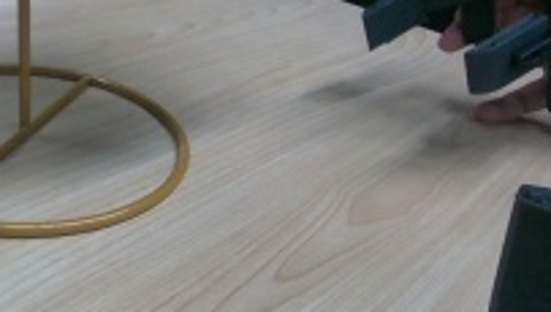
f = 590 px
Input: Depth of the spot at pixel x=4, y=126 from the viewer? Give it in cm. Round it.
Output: Its depth is about 27cm.
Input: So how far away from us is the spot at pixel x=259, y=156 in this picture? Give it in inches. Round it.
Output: Roughly 12in.
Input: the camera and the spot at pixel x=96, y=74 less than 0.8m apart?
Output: Yep.
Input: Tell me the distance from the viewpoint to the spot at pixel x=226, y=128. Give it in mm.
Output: I'd say 326mm.
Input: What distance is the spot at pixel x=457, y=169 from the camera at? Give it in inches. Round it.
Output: 14in.
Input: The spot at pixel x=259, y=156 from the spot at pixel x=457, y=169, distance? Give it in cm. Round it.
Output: My estimate is 11cm.
